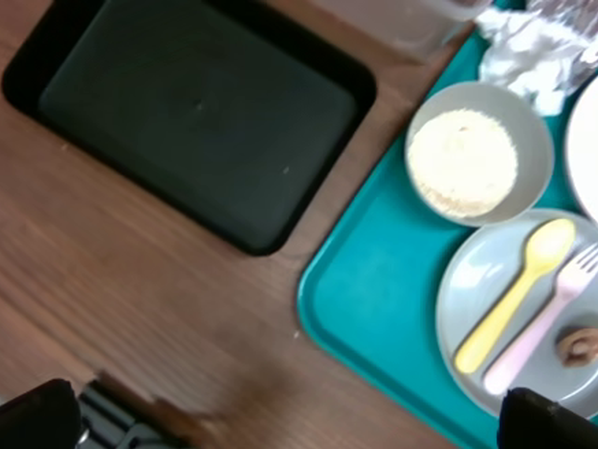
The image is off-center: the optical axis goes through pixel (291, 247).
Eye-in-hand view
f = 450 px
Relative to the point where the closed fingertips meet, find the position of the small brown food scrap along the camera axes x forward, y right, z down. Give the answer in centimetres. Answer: (28.3, 25.6, 4.9)
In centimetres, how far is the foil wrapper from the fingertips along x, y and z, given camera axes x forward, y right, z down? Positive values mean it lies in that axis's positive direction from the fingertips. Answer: (27.4, 21.8, -20.9)
